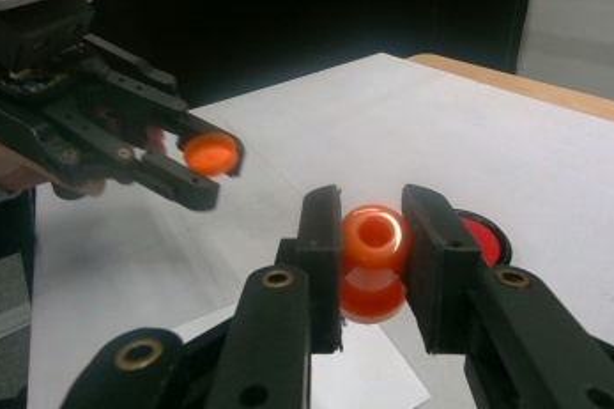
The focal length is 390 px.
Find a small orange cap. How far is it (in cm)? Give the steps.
Location: (211, 154)
Edge pixels: (187, 159), (237, 148)
Size in pixels = sqrt((237 - 187)^2 + (159 - 148)^2) = 51 px
Real size ≈ 2.6 cm
Depth = focal length * real size / size in pixels = 390 * 2.6 / 51 = 19.9 cm
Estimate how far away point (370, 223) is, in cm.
9.5
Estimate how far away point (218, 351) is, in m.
0.066
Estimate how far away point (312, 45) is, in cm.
86.0
